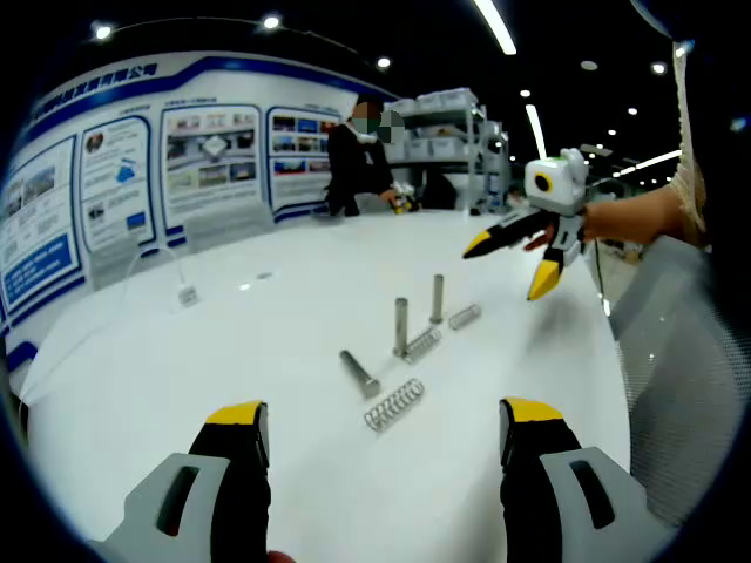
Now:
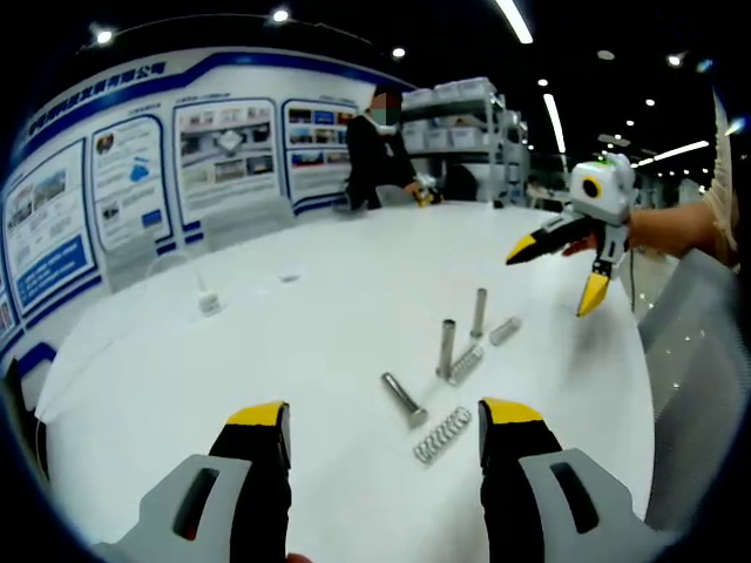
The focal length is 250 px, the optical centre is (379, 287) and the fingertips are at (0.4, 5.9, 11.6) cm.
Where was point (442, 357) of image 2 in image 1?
[399, 337]
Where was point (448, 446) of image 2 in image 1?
[400, 416]
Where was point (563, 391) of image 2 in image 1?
[522, 369]
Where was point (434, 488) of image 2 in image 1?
[387, 456]
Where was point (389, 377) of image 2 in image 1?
[347, 355]
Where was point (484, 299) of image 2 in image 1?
[441, 286]
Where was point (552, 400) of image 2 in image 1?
[511, 378]
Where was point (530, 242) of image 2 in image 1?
[486, 236]
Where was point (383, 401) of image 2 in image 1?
[342, 377]
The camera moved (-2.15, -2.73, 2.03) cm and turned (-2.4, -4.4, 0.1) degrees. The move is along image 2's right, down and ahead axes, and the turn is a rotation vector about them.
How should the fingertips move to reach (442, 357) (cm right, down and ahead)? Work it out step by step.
Same point in image 1: (399, 337)
Lens distortion: too large to triangulate
Depth by eye: about 21.3 cm
Right of the camera: about 5.7 cm
Down from the camera: about 6.3 cm
From the fingertips = (right, down, depth) - fingertips = (5.7, 6.3, 21.3) - (0.4, 5.9, 11.6) = (5.3, 0.4, 9.7) cm
Between the fingers? no
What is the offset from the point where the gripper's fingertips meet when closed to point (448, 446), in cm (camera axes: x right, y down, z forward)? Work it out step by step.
Same point in image 1: (400, 416)
Lens distortion: too large to triangulate
Depth by eye: about 15.2 cm
Right of the camera: about 5.1 cm
Down from the camera: about 11.8 cm
From the fingertips = (right, down, depth) - fingertips = (5.1, 11.8, 15.2) - (0.4, 5.9, 11.6) = (4.7, 5.9, 3.6) cm
Between the fingers? no
